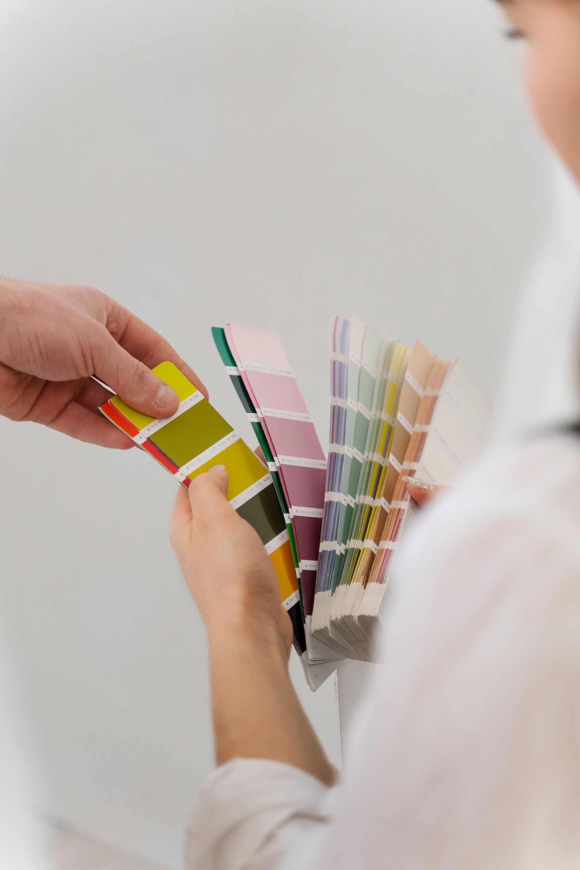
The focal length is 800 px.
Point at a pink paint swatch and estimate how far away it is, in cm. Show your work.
Location: (285, 437)
Opposite edges: (256, 330), (311, 612)
Size in pixels = sqrt((311 - 256)**2 + (612 - 330)**2) = 287 px
Physical size ~ 21.0 cm
Distance from the camera = focal length * physical size / size in pixels = 800 * 21.0 / 287 = 58.5 cm
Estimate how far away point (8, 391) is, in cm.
70.3
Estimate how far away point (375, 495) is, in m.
0.56
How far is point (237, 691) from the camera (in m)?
0.45
